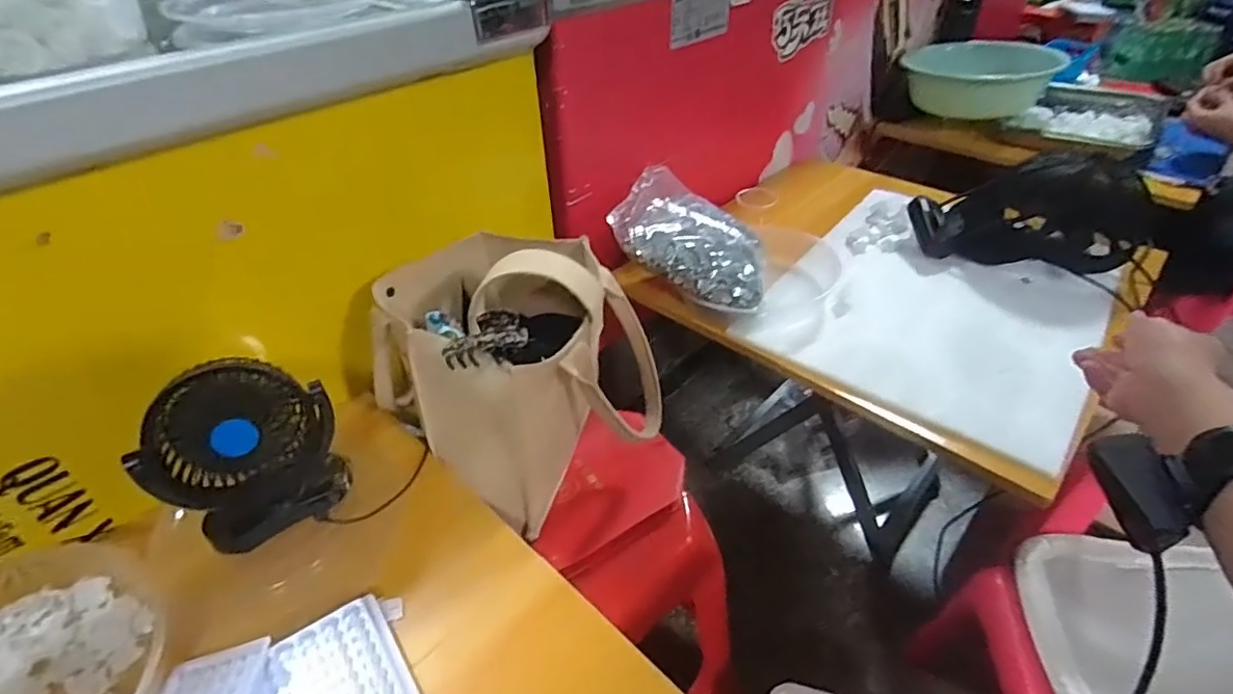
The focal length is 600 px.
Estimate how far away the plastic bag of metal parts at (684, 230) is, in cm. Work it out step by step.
Endpoints: (624, 198), (762, 302)
Real span ≈ 23.1 cm
Span in pixels = √((762 - 624)² + (302 - 198)²) = 173 px
Distance from the camera = focal length × real span / span in pixels = 600 × 23.1 / 173 = 80.1 cm
